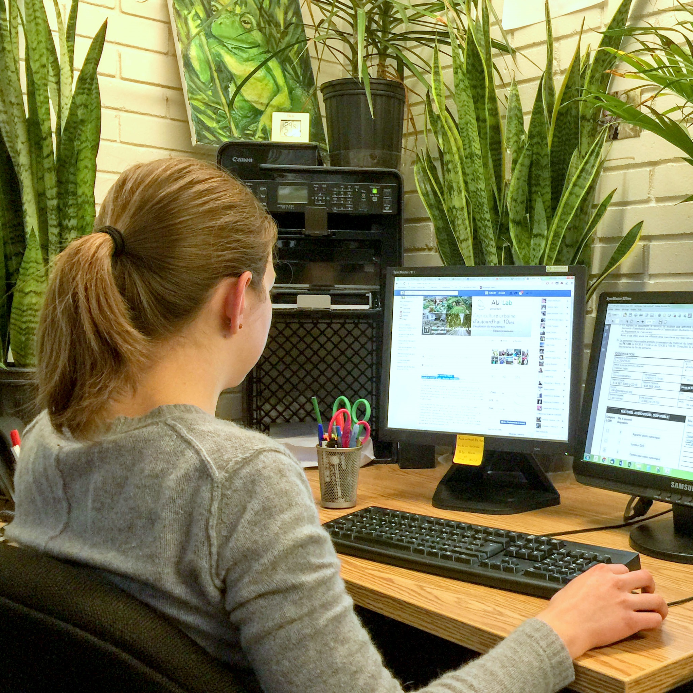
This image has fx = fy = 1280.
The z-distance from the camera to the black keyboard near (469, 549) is 163 centimeters.
